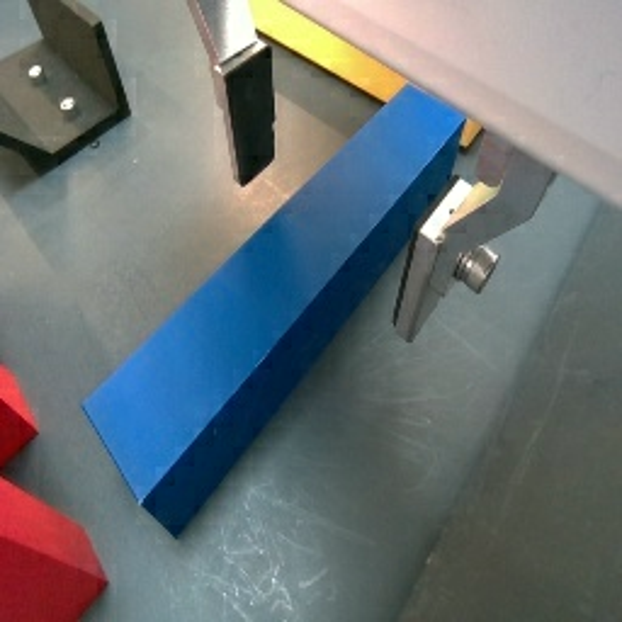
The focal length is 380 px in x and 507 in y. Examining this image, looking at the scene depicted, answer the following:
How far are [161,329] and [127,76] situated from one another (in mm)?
222

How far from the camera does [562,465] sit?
4.77 inches

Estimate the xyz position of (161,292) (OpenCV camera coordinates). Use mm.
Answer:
(-74, -7, 196)

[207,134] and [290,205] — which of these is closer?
[290,205]

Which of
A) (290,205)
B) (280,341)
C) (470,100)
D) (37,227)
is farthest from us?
(37,227)

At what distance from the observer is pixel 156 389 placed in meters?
0.13

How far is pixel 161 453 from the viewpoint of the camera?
0.12 m

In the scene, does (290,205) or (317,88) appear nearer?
(290,205)

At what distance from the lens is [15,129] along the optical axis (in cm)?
23.2

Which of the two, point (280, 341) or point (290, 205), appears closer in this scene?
point (280, 341)

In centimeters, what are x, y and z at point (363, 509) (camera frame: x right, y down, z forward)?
(2.3, 5.8, 14.7)

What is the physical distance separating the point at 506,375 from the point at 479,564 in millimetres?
75

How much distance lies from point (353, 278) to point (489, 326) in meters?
0.07

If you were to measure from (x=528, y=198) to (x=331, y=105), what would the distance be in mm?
200

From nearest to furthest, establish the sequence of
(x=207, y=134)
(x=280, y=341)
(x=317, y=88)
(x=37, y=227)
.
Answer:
(x=280, y=341) < (x=37, y=227) < (x=207, y=134) < (x=317, y=88)

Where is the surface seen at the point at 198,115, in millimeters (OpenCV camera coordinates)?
(-75, -103, 266)

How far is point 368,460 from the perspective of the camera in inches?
6.10

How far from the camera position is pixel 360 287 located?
0.593 ft

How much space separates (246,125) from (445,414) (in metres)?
0.13

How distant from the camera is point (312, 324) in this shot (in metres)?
0.15

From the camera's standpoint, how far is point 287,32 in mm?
303

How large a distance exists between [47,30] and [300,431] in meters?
0.31

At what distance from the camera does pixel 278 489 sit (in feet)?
0.49
